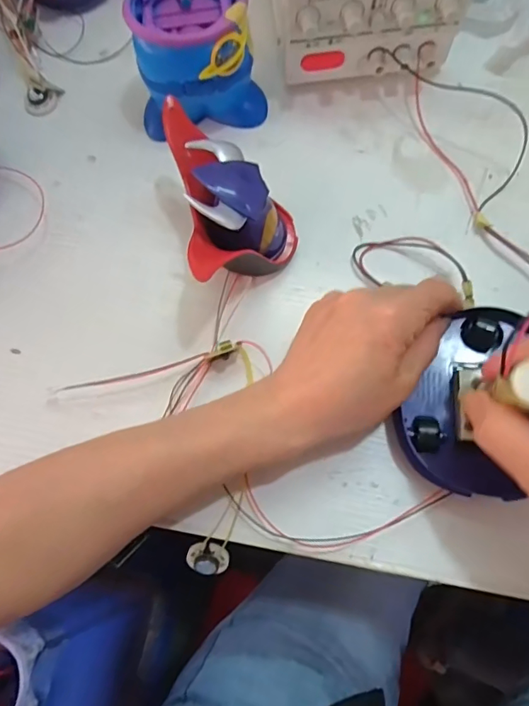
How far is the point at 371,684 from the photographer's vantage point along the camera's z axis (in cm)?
42.1

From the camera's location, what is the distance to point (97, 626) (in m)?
0.42

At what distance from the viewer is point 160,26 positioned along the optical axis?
1.107ft

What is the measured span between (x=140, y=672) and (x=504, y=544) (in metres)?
0.48

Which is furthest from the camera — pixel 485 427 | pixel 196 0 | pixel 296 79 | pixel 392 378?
pixel 296 79

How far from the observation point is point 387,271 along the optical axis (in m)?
0.35

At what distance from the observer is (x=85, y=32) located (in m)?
0.42

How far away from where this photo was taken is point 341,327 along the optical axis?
0.858 feet

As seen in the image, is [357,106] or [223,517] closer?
[223,517]

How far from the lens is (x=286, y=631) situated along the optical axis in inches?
16.90

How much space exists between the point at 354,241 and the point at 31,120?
279 mm

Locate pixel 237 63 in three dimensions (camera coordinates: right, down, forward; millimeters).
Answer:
(-18, -199, 342)

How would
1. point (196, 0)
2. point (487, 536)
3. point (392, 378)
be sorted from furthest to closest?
point (196, 0)
point (487, 536)
point (392, 378)

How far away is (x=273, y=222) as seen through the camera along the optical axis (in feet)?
1.08

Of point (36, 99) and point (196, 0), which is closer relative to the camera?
point (196, 0)

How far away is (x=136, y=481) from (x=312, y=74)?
0.33m

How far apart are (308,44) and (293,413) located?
0.891 feet

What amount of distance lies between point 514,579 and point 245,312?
22.6 centimetres

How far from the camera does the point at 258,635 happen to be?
0.43 meters

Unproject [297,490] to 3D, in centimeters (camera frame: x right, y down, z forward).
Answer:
(2.0, 8.3, 30.1)

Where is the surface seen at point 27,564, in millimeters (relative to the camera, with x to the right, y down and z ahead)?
(-108, 96, 226)

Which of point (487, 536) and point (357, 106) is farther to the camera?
point (357, 106)

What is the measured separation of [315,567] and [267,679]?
11.1cm
